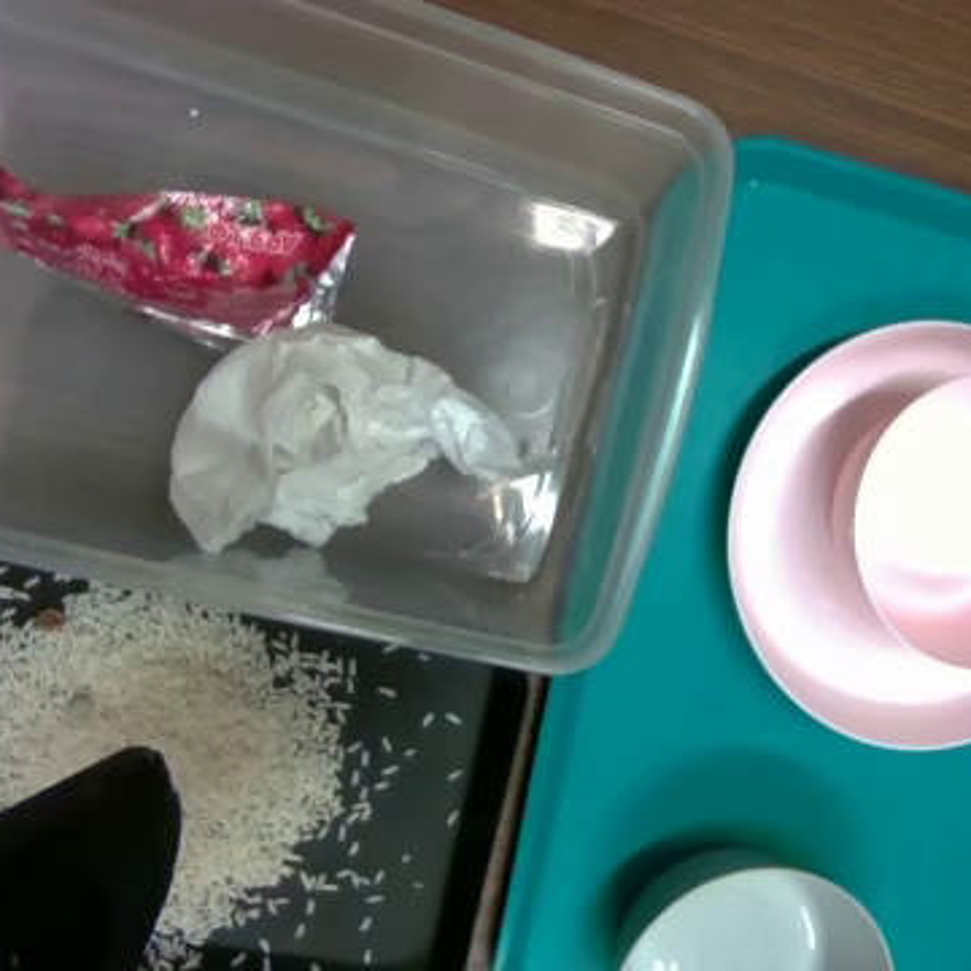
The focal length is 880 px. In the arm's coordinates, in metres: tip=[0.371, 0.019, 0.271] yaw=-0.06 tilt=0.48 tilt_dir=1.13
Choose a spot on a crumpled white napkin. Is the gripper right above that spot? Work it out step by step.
Crumpled white napkin: at (341, 446)
Where the gripper would land: (471, 556)
Gap right in the picture ≈ -0.050 m
Gap up in the picture ≈ 0.044 m
Picture right, in the arm's axes = (cos(yaw), sin(yaw)) = (cos(-0.06), sin(-0.06)) = (0.998, -0.060)
Picture up, in the arm's axes = (-sin(yaw), cos(yaw)) = (0.060, 0.998)
Move = gap right * picture right + gap up * picture up = -0.050 * (0.998, -0.060) + 0.044 * (0.060, 0.998) = (-0.047, 0.047) m
Goal = tip + move = (0.371, 0.019) + (-0.047, 0.047) = (0.324, 0.066) m
Distance to move = sqrt((-0.047)^2 + 0.047^2) = 0.066 m
Lined up (within 0.02 m)? 0.066 >= 0.02, so no
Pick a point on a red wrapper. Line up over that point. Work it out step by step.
Red wrapper: at (152, 238)
Where the gripper would land: (471, 556)
Gap right in the picture ≈ -0.116 m
Gap up in the picture ≈ 0.118 m
Picture right, in the arm's axes = (cos(yaw), sin(yaw)) = (cos(-0.06), sin(-0.06)) = (0.998, -0.060)
Picture up, in the arm's axes = (-sin(yaw), cos(yaw)) = (0.060, 0.998)
Move = gap right * picture right + gap up * picture up = -0.116 * (0.998, -0.060) + 0.118 * (0.060, 0.998) = (-0.109, 0.125) m
Goal = tip + move = (0.371, 0.019) + (-0.109, 0.125) = (0.262, 0.144) m
Distance to move = sqrt((-0.109)^2 + 0.125^2) = 0.166 m
Lined up before the move (within 0.02 m)? 0.166 >= 0.02, so no
